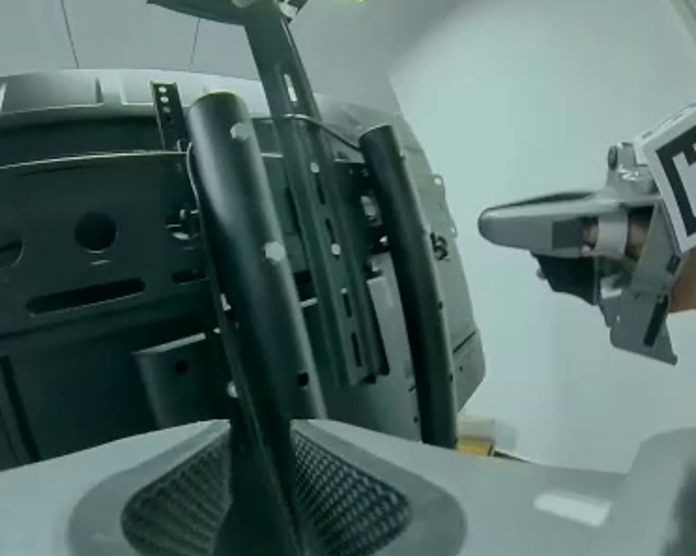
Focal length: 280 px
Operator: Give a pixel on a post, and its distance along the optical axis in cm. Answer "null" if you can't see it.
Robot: (246, 264), 17.5cm
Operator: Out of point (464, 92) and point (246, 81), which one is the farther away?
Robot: Point (464, 92).
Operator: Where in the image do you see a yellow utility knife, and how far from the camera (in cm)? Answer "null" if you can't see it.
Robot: null
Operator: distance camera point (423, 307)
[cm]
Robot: 34.4cm.
